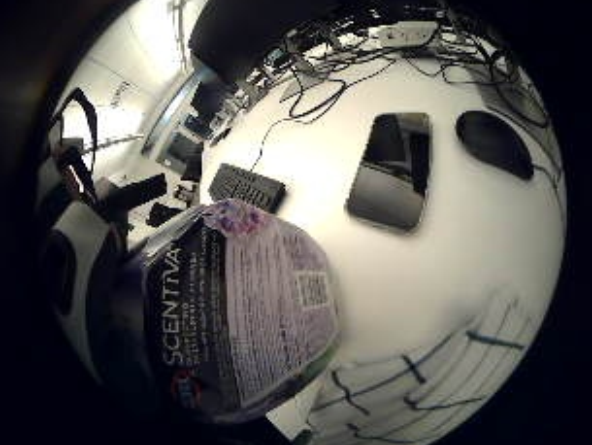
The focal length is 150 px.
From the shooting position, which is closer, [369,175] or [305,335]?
[305,335]

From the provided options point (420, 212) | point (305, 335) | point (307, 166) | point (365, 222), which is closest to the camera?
point (305, 335)

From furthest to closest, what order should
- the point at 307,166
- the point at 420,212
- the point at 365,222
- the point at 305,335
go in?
the point at 307,166 → the point at 365,222 → the point at 420,212 → the point at 305,335

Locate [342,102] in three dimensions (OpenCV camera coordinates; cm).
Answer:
(8.7, -22.5, 21.2)

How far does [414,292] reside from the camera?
8.7 cm

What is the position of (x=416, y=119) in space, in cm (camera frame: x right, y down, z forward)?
(14.6, -12.3, 11.6)

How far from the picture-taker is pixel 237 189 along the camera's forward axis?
0.26 meters

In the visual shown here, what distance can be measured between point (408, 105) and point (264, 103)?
521 millimetres

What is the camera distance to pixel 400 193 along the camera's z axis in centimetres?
11.3

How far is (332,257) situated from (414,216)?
3.34 inches

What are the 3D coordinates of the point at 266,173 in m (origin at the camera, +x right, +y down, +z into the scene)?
(-0.055, -0.091, 0.263)

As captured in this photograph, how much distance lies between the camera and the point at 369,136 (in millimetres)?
148

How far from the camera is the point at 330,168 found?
0.18 metres

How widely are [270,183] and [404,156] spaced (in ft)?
0.58

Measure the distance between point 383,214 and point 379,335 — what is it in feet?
0.34

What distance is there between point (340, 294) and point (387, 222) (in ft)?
0.26

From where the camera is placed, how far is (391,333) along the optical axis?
8.6 cm

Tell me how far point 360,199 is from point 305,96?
0.34 metres

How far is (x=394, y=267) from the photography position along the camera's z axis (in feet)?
0.34

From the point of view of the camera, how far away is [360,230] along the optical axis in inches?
5.29

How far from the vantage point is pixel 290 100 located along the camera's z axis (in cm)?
33.3

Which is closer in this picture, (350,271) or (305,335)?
(305,335)

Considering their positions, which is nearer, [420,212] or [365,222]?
[420,212]
